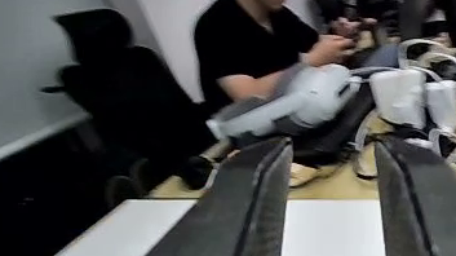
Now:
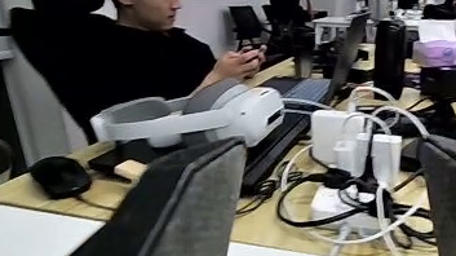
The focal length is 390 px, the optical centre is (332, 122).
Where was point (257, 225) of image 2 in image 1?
[340, 184]
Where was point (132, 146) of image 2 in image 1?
[242, 138]
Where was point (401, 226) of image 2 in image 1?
out of view
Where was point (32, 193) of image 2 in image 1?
[180, 187]
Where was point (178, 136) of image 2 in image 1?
[271, 123]
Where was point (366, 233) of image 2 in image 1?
hidden
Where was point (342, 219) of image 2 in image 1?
hidden
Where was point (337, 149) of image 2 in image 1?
[398, 105]
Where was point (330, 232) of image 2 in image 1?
hidden
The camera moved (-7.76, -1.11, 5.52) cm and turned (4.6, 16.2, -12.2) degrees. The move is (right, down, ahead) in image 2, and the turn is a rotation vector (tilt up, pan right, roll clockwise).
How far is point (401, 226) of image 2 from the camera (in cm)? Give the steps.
In image 1: out of view, so can't triangulate
Depth ~ 45.1 cm
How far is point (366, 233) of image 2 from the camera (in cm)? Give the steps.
In image 1: hidden, so can't triangulate
Depth ~ 45.4 cm
